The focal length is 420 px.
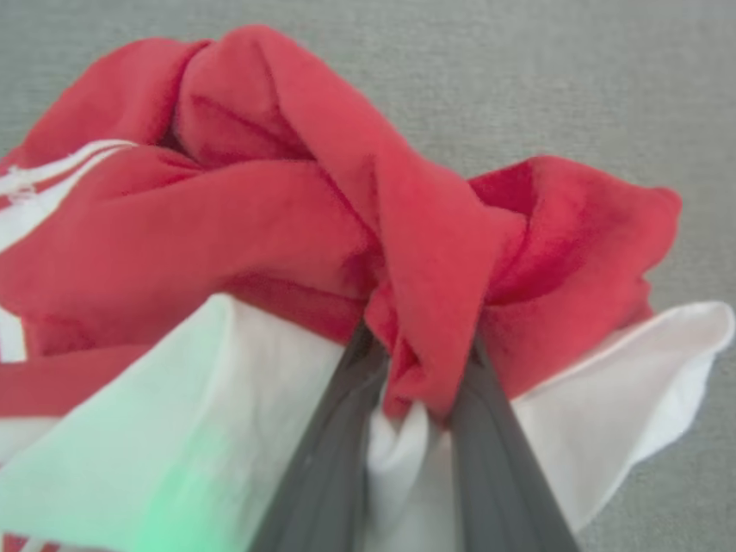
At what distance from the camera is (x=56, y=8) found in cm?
18.9

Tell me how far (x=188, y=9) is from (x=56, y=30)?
5.5 centimetres

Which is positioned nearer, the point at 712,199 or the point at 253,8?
the point at 712,199

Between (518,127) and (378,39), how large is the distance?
0.079 meters

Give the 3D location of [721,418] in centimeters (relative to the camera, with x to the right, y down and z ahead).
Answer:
(13.9, 5.6, 14.6)

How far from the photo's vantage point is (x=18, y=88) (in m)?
0.174

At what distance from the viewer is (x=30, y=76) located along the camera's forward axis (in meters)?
0.176

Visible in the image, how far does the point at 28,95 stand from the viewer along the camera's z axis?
17.4cm

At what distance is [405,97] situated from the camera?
194 millimetres

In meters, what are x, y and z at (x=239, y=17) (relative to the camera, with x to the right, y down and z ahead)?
(-0.059, -0.119, 0.198)

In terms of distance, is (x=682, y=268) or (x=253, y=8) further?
(x=253, y=8)

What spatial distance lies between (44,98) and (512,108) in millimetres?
198

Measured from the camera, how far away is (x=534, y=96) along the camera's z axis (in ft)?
0.624

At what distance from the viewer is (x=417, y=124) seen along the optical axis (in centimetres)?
19.0

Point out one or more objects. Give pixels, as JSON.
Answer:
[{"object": "bunched garment", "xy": [269, 223]}]

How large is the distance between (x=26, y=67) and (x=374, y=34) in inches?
5.80

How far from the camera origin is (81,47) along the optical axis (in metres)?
0.183
